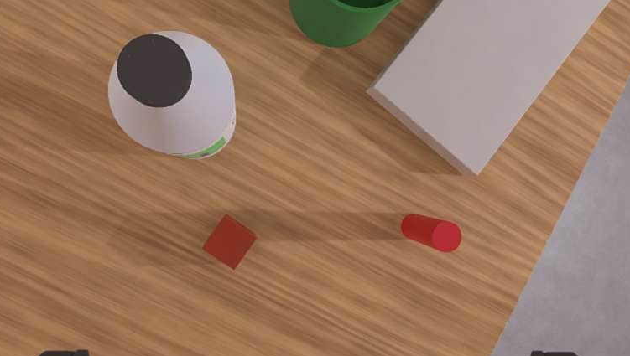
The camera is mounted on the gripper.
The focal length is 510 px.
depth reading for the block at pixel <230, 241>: 39.8 cm
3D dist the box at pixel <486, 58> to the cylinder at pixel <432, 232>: 16.4 cm
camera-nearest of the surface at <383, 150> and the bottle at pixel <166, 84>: the bottle at pixel <166, 84>
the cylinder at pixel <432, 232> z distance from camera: 37.7 cm
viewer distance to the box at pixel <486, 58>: 43.2 cm
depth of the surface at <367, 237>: 44.6 cm
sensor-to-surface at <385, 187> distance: 44.7 cm
